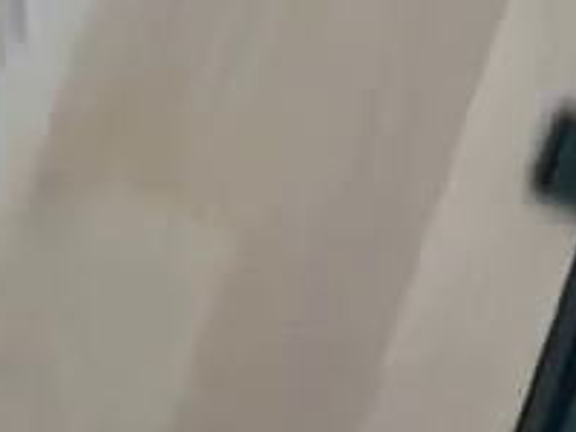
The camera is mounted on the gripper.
How much distance separates the camera from the point at x=430, y=30? Round it.
Answer:
24 cm
What distance separates the point at x=272, y=99 from the camera? Round it.
Answer:
23 cm
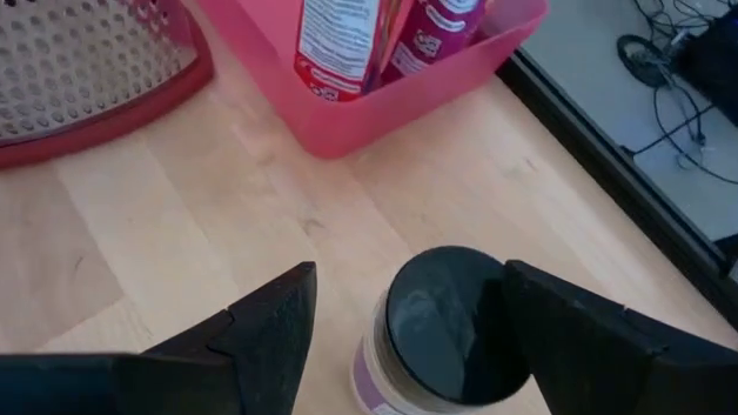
How much distance separates the camera from the point at x=37, y=160? Round it.
Answer:
20 cm
What distance separates the point at x=101, y=167 from the camera? Round it.
Answer:
21 cm
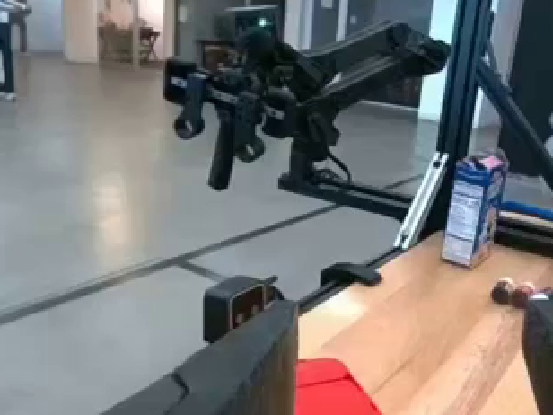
How much distance separates the camera from the point at x=467, y=130? Round it.
Answer:
75 cm
What distance separates the point at x=92, y=45 from the camera? Round it.
Answer:
555 cm
